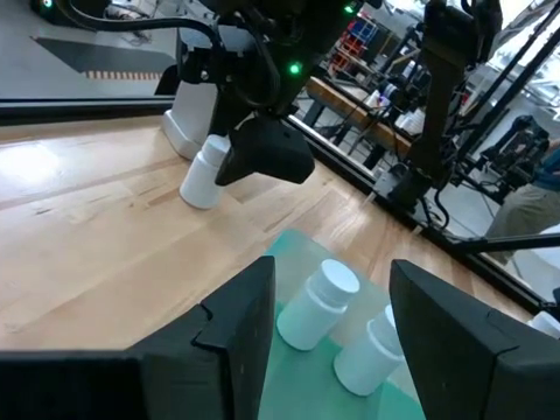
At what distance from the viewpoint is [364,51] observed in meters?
4.40

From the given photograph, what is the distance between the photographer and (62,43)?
10.064ft

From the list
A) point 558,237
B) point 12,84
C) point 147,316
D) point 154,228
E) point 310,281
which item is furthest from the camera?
point 12,84

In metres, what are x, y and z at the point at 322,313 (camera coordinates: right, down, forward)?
(0.034, 0.081, 0.295)

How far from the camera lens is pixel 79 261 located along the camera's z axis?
0.28 m

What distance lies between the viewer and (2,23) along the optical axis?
2.82m

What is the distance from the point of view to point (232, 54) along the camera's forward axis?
0.30 m

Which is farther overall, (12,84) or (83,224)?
(12,84)

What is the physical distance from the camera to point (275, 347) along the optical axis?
1.015 ft

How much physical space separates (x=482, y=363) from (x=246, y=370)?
43mm

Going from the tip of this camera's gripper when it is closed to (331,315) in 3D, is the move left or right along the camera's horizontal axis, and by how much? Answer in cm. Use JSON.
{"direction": "right", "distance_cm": 2.4}

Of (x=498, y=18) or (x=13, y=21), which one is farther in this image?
(x=13, y=21)

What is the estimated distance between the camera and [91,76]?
2846mm

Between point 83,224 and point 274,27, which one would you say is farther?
point 83,224

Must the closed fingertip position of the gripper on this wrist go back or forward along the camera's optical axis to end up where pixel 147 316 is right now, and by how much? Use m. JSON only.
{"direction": "forward", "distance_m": 0.167}

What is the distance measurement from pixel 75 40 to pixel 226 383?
390.1cm

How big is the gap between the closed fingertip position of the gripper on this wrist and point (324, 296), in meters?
0.19

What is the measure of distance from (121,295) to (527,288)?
76.2cm

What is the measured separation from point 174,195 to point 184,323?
35.9 cm

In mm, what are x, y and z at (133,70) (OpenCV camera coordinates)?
(-1259, -1204, 3337)

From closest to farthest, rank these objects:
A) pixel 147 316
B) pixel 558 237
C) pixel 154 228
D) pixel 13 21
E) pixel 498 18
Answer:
pixel 147 316 → pixel 154 228 → pixel 498 18 → pixel 558 237 → pixel 13 21

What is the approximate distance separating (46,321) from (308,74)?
0.26 metres

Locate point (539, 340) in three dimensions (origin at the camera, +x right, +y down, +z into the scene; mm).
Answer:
(43, 22, 59)

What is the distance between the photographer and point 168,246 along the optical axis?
1.131ft

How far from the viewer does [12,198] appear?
0.30 m

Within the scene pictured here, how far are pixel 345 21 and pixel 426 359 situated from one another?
282 millimetres

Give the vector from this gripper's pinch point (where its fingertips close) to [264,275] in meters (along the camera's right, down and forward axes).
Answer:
(-0.021, -0.004, -0.016)
